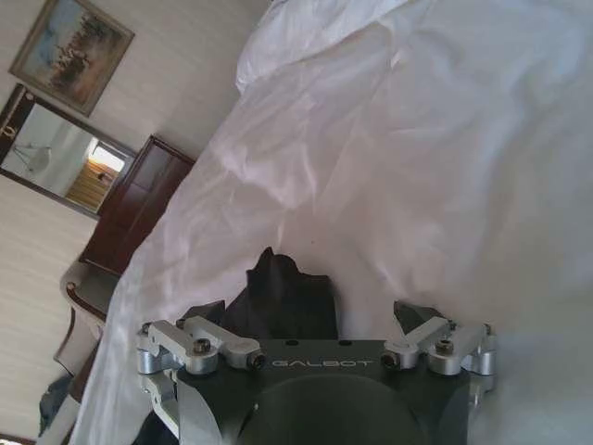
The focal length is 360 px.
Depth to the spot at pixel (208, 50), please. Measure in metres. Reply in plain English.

Its depth is about 3.20 m.

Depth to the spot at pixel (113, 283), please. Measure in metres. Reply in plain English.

Its depth is about 3.18 m.

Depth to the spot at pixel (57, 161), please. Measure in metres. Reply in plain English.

Its depth is about 3.05 m.

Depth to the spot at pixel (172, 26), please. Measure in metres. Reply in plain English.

Its depth is about 3.07 m.

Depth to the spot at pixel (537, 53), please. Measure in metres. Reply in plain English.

Its depth is about 0.21 m.

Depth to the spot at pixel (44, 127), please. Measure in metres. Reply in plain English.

Its depth is about 2.96 m.

